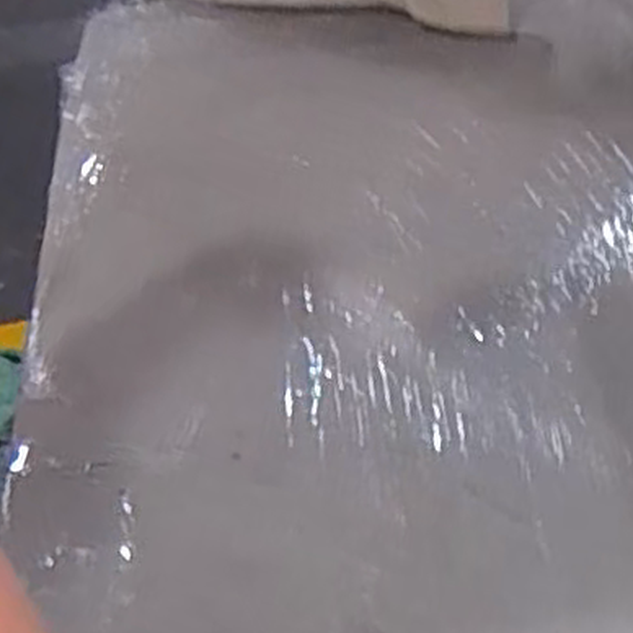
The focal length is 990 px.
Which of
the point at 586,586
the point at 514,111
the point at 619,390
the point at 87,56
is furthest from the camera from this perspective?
the point at 87,56

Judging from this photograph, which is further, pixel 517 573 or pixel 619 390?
pixel 619 390

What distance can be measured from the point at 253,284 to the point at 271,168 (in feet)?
0.41

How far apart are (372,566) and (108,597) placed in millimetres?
164

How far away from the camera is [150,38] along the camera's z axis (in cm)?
104.1

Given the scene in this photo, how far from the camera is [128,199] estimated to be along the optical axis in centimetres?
86.5

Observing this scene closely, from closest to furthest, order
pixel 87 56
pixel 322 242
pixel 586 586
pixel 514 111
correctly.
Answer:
pixel 586 586, pixel 322 242, pixel 514 111, pixel 87 56

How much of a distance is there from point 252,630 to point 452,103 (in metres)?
0.52

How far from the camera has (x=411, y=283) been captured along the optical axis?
0.78 m

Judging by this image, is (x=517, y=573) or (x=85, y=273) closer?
(x=517, y=573)

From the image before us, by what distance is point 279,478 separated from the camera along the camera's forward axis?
0.68m

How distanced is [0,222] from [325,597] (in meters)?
1.60

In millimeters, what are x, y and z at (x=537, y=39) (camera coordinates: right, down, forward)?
(216, -269, 930)

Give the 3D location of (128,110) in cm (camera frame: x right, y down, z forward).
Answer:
(-18.2, -20.0, 94.9)

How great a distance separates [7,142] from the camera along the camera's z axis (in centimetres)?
214.0

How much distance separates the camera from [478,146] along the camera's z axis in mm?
866

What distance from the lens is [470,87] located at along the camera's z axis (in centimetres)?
93.0

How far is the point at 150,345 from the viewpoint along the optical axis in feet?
2.54

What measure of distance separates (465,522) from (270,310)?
23.1cm

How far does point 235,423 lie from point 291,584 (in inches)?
4.91

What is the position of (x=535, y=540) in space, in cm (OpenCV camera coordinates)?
(13.8, 13.9, 63.5)

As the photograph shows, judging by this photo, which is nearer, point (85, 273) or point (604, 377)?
point (604, 377)

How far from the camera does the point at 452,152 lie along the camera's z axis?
0.86 metres
